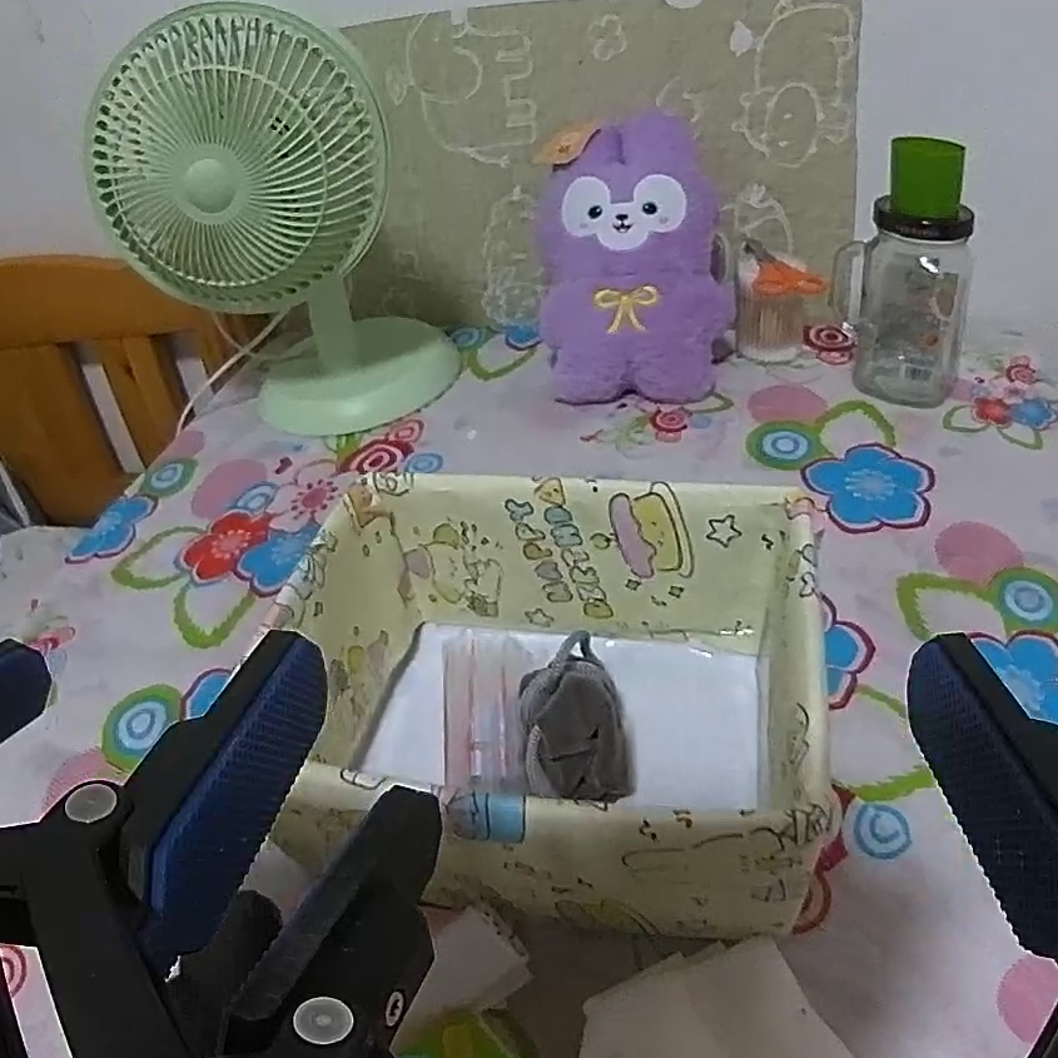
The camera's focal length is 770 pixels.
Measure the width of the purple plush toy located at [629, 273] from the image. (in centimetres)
12.6 cm

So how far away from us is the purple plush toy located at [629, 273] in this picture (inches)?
20.9 in

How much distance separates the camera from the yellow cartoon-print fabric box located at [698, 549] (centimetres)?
31.7 cm

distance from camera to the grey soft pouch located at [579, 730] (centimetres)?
25.9 cm

